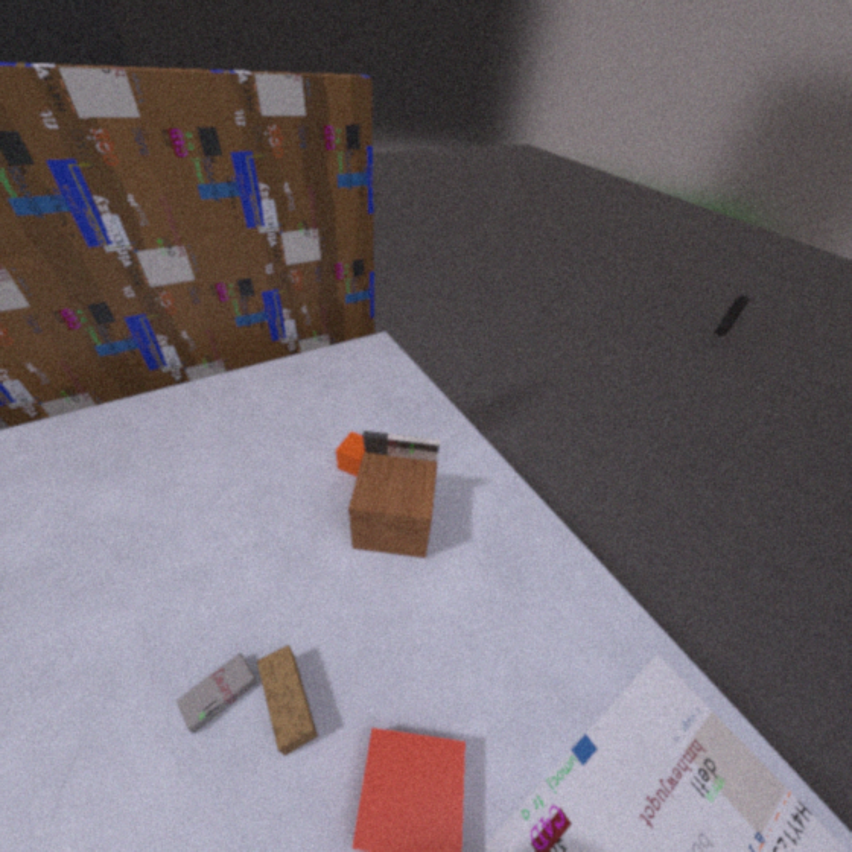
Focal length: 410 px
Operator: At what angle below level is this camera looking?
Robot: 45°.
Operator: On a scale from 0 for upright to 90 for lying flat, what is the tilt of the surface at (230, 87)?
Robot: 0°.
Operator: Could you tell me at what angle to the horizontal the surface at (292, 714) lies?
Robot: 0°.
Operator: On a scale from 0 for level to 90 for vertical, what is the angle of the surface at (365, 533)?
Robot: 90°.
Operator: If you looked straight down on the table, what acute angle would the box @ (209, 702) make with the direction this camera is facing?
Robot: 43°.
